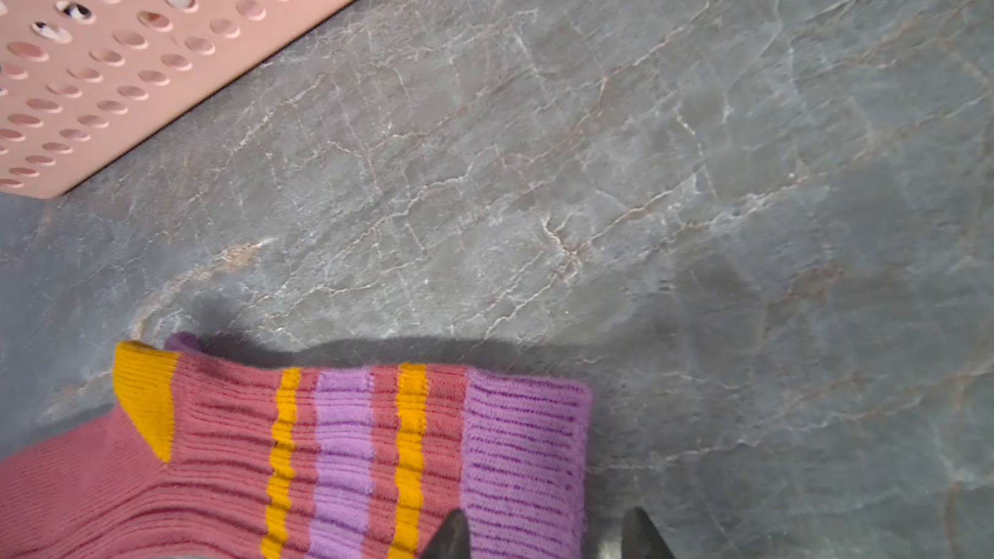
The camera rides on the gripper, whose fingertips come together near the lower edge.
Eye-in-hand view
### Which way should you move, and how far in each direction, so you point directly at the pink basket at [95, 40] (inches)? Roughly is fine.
Left by 7 inches / up by 4 inches.

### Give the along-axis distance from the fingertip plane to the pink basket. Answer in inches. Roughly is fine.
5 inches.

